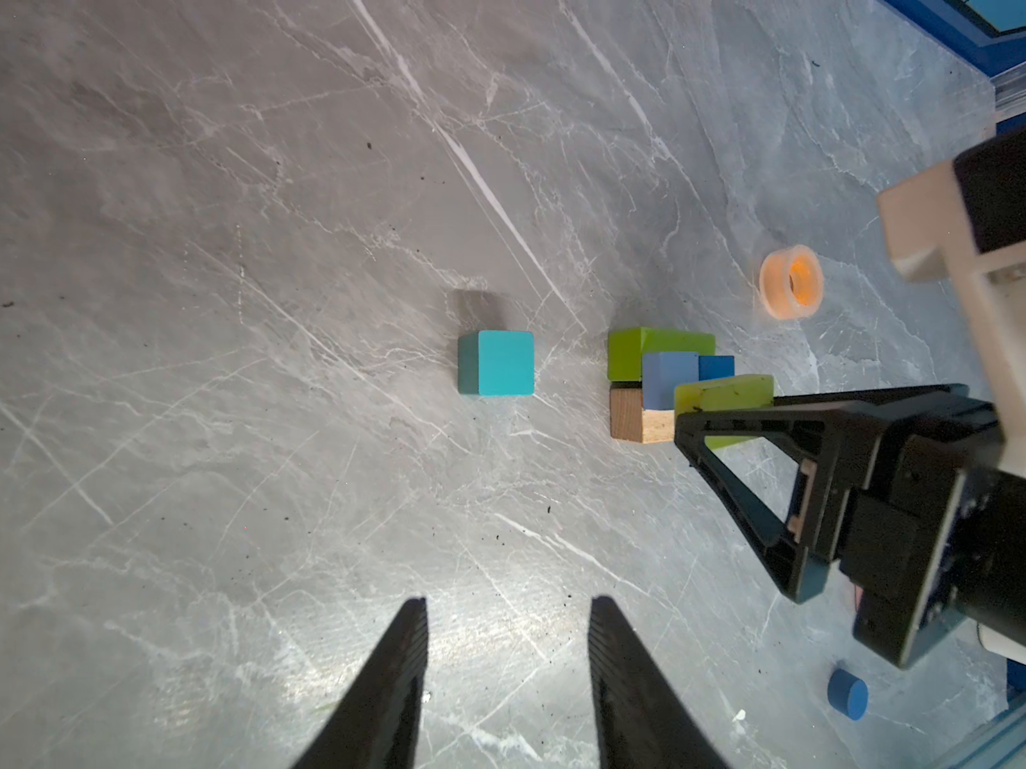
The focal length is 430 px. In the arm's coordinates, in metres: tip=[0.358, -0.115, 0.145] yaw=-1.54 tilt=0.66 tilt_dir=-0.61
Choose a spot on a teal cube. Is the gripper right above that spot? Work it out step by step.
Teal cube: at (495, 363)
Going straight down, the gripper lands at: (392, 500)
Gap right in the picture: about 0.042 m
Gap up in the picture: about 0.063 m
Picture right, in the arm's axes = (cos(yaw), sin(yaw)) = (cos(-1.54), sin(-1.54)) = (0.031, -1.000)
Picture up, in the arm's axes = (-sin(yaw), cos(yaw)) = (1.000, 0.031)
Move = gap right * picture right + gap up * picture up = 0.042 * (0.031, -1.000) + 0.063 * (1.000, 0.031) = (0.064, -0.040) m
Target = tip + move = (0.358, -0.115) + (0.064, -0.040) = (0.422, -0.155) m
Distance to move = sqrt(0.064^2 + (-0.040)^2) = 0.075 m
Lined up (within 0.02 m)? 0.075 >= 0.02, so no
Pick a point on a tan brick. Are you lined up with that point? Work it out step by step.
Tan brick: at (639, 423)
Going straight down, the gripper lands at: (392, 500)
Gap right in the picture: about 0.134 m
Gap up in the picture: about 0.033 m
Picture right, in the arm's axes = (cos(yaw), sin(yaw)) = (cos(-1.54), sin(-1.54)) = (0.031, -1.000)
Picture up, in the arm's axes = (-sin(yaw), cos(yaw)) = (1.000, 0.031)
Move = gap right * picture right + gap up * picture up = 0.134 * (0.031, -1.000) + 0.033 * (1.000, 0.031) = (0.037, -0.133) m
Target = tip + move = (0.358, -0.115) + (0.037, -0.133) = (0.395, -0.248) m
Distance to move = sqrt(0.037^2 + (-0.133)^2) = 0.138 m
Lined up (within 0.02 m)? 0.138 >= 0.02, so no
